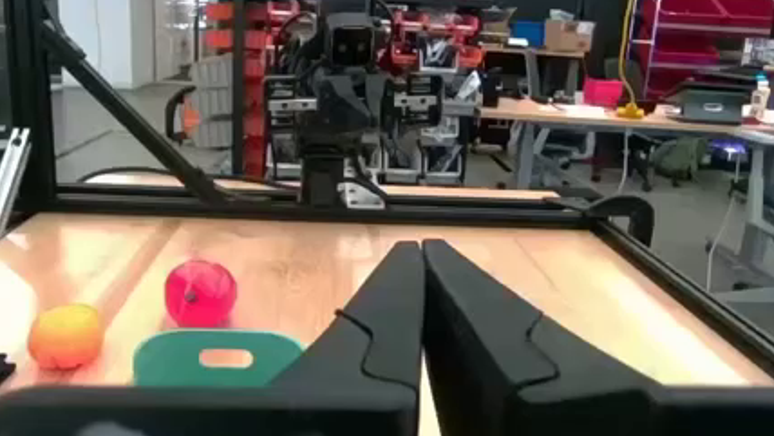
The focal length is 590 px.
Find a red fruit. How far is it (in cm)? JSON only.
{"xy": [199, 284], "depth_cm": 47.6}
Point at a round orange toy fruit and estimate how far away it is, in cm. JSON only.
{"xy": [66, 333], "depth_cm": 41.8}
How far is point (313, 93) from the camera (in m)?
0.582
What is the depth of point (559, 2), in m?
3.974
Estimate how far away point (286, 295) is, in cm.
55.4
